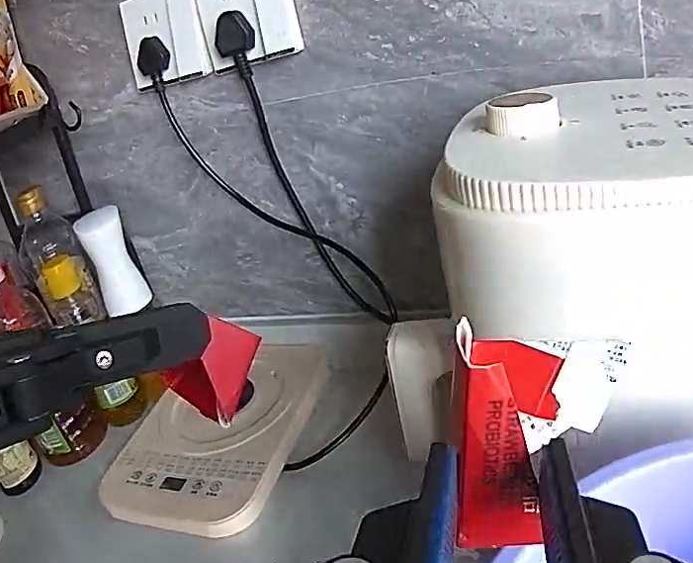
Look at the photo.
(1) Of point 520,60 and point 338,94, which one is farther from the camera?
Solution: Point 338,94
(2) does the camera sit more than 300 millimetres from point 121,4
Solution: Yes
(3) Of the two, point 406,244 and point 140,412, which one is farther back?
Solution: Point 140,412
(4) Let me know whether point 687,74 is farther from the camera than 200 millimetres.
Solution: Yes
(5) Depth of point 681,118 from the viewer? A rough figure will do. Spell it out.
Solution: Two hundred sixty-two millimetres
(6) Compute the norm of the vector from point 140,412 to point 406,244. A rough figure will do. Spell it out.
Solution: Three hundred thirty-eight millimetres
